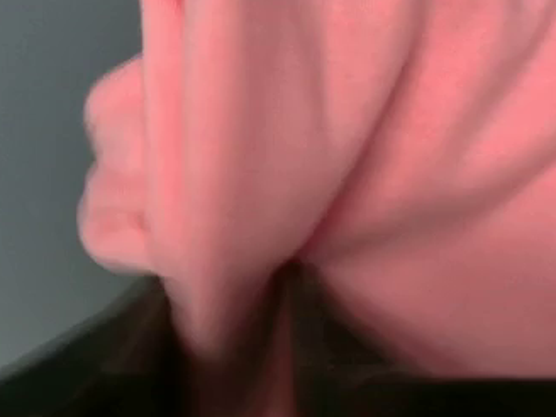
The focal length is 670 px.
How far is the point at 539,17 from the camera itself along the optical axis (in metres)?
0.143

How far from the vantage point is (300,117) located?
0.129m

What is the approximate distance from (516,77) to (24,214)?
8.56 inches

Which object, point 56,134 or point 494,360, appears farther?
point 56,134

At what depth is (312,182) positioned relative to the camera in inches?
5.19

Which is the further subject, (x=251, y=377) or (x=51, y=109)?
(x=51, y=109)

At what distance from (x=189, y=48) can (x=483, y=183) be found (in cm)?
6.9

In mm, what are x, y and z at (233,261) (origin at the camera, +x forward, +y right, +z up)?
(125, -8, -10)

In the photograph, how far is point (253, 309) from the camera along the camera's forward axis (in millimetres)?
130

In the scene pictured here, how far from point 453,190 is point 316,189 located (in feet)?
0.103

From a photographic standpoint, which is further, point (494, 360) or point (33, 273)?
point (33, 273)

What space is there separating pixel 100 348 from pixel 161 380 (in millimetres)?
17

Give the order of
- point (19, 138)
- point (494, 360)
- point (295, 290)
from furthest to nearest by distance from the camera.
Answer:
1. point (19, 138)
2. point (494, 360)
3. point (295, 290)

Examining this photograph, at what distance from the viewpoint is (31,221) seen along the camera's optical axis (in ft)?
0.949

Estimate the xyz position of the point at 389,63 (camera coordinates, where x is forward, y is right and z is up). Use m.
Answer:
(0.135, 0.022, 0.029)

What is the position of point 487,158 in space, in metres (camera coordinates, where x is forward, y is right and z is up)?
(0.143, 0.044, 0.011)

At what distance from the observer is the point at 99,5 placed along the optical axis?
29.8 cm

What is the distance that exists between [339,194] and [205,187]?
0.032 meters

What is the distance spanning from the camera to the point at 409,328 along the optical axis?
14.3 centimetres

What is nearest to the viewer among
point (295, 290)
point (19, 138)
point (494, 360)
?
point (295, 290)

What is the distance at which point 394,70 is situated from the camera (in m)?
0.136

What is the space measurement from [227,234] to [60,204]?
0.199 metres

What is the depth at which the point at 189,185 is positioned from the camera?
121mm
